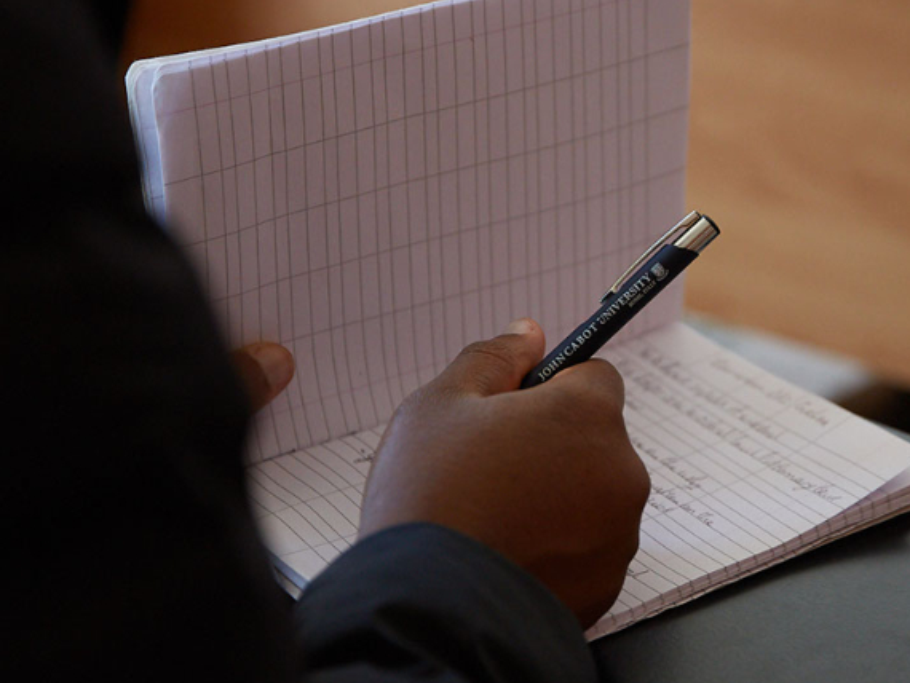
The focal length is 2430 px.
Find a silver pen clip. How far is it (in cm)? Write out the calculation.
Location: (674, 235)
Edges: (602, 296), (711, 219)
Size in the image = √((711 - 602)² + (296 - 219)²) = 133 px
True size ≈ 4.3 cm
Distance = focal length · true size / size in the image = 2430 · 4.3 / 133 = 78.6 cm
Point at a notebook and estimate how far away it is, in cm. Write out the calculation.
Location: (482, 238)
Edges: (144, 61), (874, 521)
Size in the image = √((874 - 144)² + (521 - 61)²) = 863 px
True size ≈ 28.4 cm
Distance = focal length · true size / size in the image = 2430 · 28.4 / 863 = 80.0 cm
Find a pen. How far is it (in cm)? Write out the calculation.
Location: (629, 294)
Edges: (521, 388), (711, 219)
Size in the image = √((711 - 521)² + (388 - 219)²) = 254 px
True size ≈ 8.0 cm
Distance = focal length · true size / size in the image = 2430 · 8.0 / 254 = 76.5 cm
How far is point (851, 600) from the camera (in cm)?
75.8
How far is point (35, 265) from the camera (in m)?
0.53
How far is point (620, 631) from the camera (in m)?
0.74
